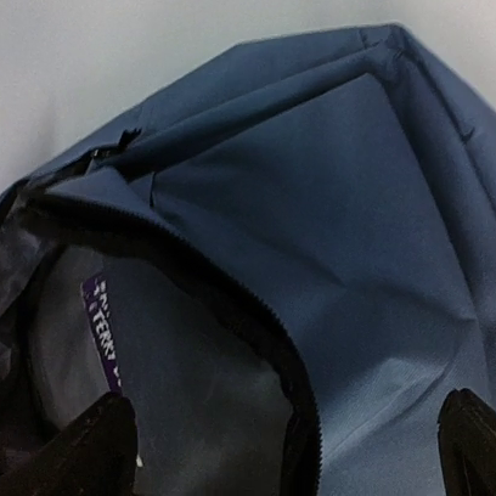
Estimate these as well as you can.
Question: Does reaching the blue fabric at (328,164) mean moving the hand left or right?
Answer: right

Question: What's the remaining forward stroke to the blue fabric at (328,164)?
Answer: 13.7 cm

